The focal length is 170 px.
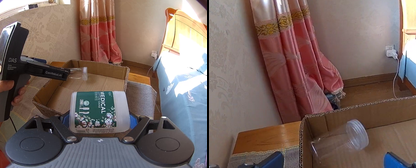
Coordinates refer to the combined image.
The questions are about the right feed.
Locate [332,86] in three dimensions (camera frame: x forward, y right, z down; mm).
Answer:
(1152, 133, 17)

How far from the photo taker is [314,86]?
1.025m

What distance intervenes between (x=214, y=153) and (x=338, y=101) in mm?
906

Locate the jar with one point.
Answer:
[339, 140]

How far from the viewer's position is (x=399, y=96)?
1.205 m

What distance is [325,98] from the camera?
105.5cm

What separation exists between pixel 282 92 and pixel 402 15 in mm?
988

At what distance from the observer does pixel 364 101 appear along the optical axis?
1259 mm

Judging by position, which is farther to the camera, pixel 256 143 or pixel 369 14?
pixel 369 14

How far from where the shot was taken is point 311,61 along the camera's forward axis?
38.68 inches

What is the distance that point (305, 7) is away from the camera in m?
0.890

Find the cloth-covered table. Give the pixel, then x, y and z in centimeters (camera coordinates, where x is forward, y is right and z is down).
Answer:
[288,156], at (30.8, -5.0, 14.0)

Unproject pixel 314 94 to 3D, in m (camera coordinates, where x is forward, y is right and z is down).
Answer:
(1.006, 0.013, 0.060)

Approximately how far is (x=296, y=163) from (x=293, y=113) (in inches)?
24.14

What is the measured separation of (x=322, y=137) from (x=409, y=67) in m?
1.069

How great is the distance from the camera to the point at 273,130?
0.390 metres

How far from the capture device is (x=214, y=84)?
37.6cm

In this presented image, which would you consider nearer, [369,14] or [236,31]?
[236,31]

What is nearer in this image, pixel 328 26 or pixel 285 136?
pixel 285 136
